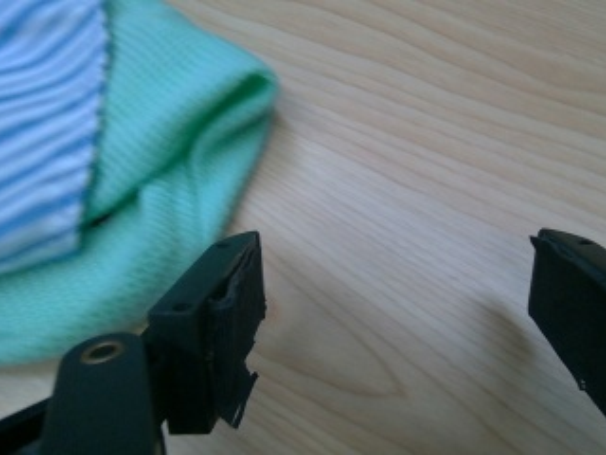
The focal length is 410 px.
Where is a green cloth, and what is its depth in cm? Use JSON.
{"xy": [190, 90], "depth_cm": 12.4}
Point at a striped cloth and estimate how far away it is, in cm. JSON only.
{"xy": [31, 40], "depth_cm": 14.1}
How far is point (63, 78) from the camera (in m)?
0.13
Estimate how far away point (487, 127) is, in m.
0.14
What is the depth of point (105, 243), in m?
0.12
